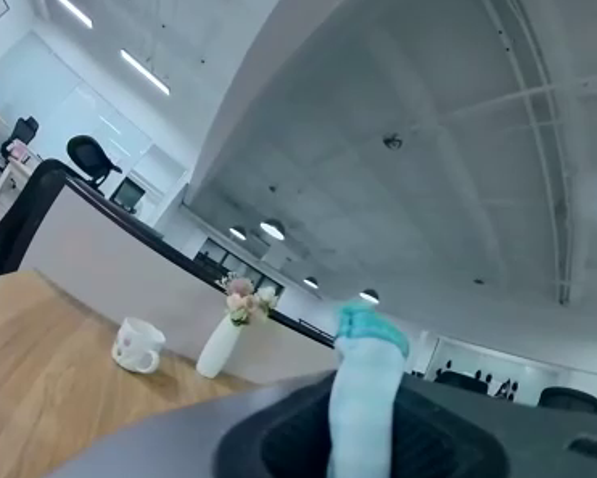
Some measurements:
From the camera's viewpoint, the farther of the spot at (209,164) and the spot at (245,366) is the spot at (209,164).
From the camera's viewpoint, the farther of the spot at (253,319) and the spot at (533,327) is the spot at (533,327).
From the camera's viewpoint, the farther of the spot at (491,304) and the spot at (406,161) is the spot at (491,304).
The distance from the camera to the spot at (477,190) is 2.6 m.
